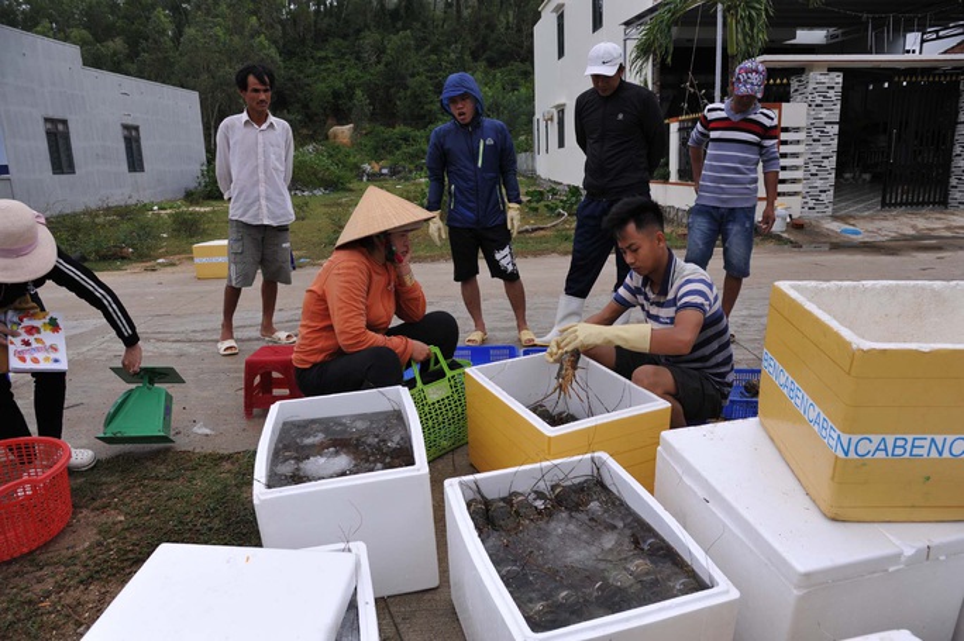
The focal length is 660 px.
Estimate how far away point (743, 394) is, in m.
3.033
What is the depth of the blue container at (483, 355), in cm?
373.0
